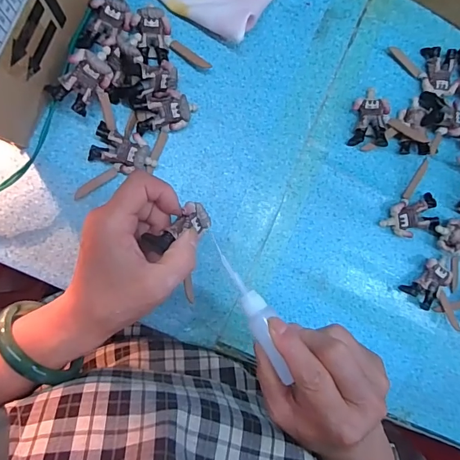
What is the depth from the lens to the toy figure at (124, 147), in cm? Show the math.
Opposite edges: (92, 145), (154, 167)
Actual size across the line of sight ≈ 6.1 cm
Size in pixels = sqrt((154 - 92)^2 + (167 - 145)^2) = 66 px
Focal length ≈ 410 px
Distance from the camera = focal length * actual size / size in pixels = 410 * 6.1 / 66 = 37.9 cm
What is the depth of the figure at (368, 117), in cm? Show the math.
Opposite edges: (373, 89), (373, 143)
Actual size across the line of sight ≈ 5.5 cm
Size in pixels = 143 - 89 = 54 px
Distance from the camera = focal length * actual size / size in pixels = 410 * 5.5 / 54 = 41.8 cm
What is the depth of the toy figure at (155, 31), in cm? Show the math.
Opposite edges: (146, 6), (146, 63)
Actual size across the line of sight ≈ 5.3 cm
Size in pixels = 63 - 6 = 57 px
Distance from the camera = focal length * actual size / size in pixels = 410 * 5.3 / 57 = 38.1 cm
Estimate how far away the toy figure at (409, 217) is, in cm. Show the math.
Opposite edges: (379, 224), (436, 202)
Actual size across the line of sight ≈ 6.4 cm
Size in pixels = sqrt((436 - 379)^2 + (224 - 202)^2) = 61 px
Distance from the camera = focal length * actual size / size in pixels = 410 * 6.4 / 61 = 43.0 cm
